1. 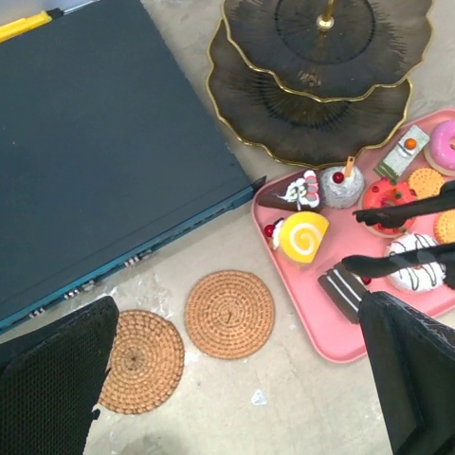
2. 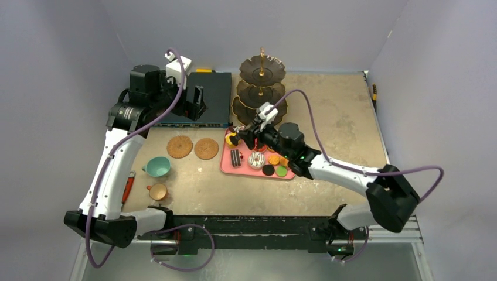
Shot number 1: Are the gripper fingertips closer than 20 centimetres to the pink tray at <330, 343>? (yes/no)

No

